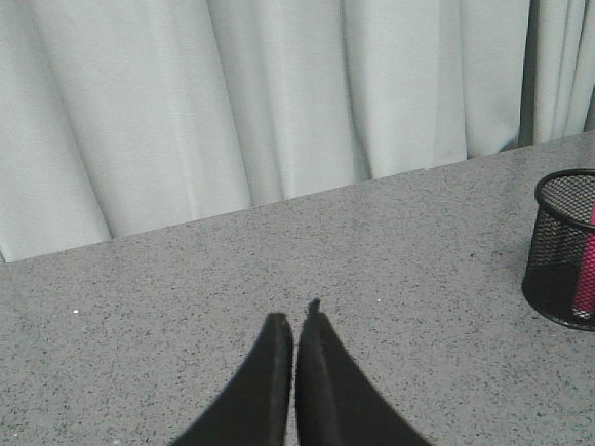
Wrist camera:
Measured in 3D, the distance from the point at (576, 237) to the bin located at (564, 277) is 40 millimeters.
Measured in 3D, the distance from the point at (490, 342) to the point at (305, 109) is 300 millimeters.
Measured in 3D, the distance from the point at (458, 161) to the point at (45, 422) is 524 millimeters.
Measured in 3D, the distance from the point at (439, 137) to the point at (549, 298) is 268 millimeters.
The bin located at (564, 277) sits 385 millimeters from the camera.
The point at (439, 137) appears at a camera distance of 616 millimeters.
